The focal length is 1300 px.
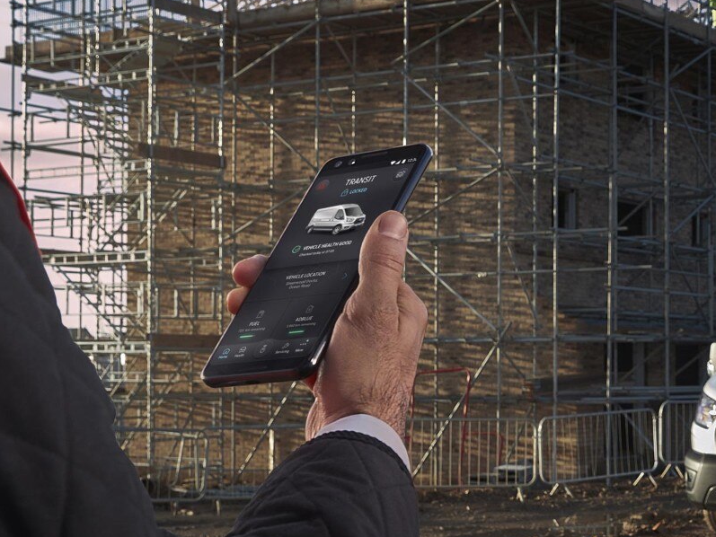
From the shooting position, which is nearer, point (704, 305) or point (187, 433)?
point (187, 433)

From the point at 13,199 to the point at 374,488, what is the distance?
537 millimetres

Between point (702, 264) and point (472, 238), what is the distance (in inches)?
276

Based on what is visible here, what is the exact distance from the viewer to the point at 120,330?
2345cm

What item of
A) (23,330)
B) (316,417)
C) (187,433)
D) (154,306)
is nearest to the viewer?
(23,330)

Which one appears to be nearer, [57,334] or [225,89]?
[57,334]

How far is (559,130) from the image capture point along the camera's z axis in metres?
21.3

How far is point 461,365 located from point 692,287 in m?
5.70

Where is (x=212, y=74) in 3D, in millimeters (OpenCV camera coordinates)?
(-2742, -3644, 24380)

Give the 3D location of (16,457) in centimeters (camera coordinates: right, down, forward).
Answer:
(-26, 15, 99)

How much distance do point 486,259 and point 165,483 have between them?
256 inches

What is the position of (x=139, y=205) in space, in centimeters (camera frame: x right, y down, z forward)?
(-395, -115, 2331)

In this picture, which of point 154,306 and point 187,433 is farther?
point 154,306

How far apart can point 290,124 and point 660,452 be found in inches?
345

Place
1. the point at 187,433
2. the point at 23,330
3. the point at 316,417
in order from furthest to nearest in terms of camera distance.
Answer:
the point at 187,433, the point at 316,417, the point at 23,330

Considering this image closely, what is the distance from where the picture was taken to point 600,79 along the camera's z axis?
73.9ft

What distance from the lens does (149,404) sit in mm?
20290

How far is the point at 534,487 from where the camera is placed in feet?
55.7

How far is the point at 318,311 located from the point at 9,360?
91cm

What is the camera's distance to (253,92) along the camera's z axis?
911 inches

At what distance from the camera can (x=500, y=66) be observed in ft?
64.7

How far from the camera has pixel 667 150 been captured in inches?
860

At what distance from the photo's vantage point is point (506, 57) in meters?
20.1
